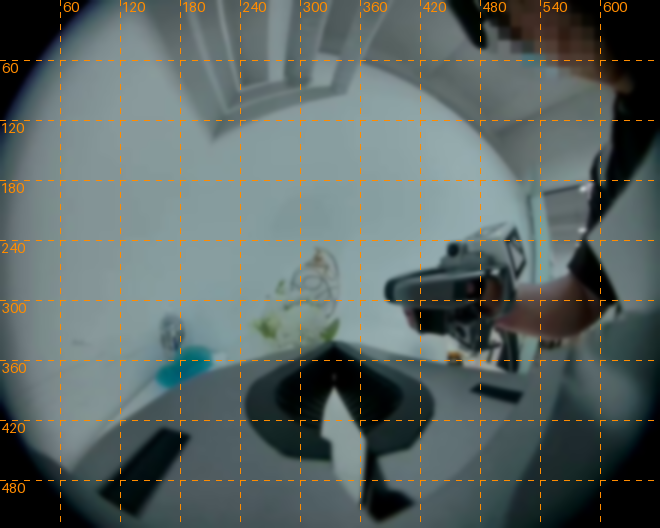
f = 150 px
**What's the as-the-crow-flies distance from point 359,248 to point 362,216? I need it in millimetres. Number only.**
123

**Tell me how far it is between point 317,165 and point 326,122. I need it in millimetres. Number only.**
241

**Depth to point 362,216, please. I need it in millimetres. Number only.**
566

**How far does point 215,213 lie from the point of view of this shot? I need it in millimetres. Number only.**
451

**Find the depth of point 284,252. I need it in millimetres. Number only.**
505

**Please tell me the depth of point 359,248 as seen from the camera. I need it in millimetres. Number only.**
564

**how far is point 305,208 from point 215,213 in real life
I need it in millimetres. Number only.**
320

